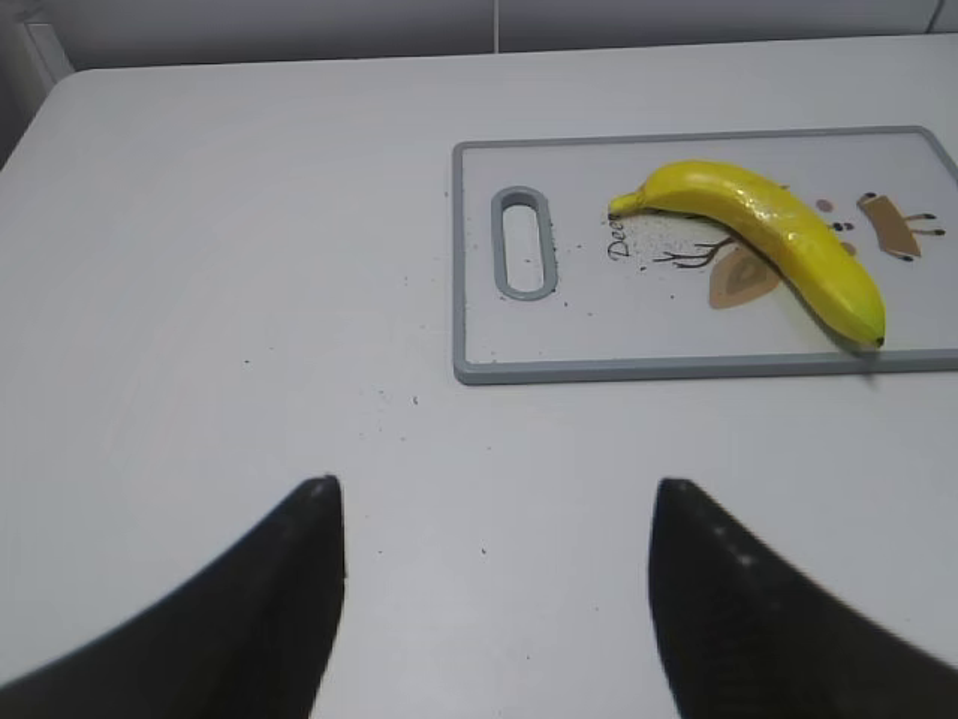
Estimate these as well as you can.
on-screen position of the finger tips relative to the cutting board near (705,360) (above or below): below
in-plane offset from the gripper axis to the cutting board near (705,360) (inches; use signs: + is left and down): -4.9, 3.6
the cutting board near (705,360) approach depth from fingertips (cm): 28.8
